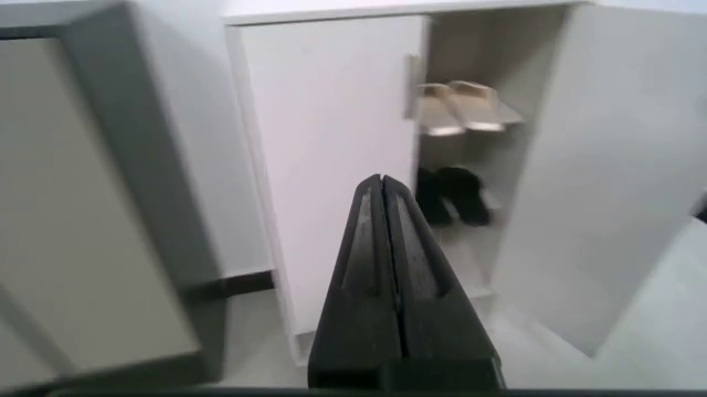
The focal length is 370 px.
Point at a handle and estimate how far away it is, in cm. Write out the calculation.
Location: (411, 58)
Edge pixels: (410, 118), (412, 54)
Span in the image = sqrt((412 - 410)^2 + (118 - 54)^2) = 64 px
Actual span: about 8.1 cm
Depth = focal length * actual span / span in the image = 370 * 8.1 / 64 = 46.8 cm
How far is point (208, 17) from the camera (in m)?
0.605
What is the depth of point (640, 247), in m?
0.503
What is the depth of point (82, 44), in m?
0.413
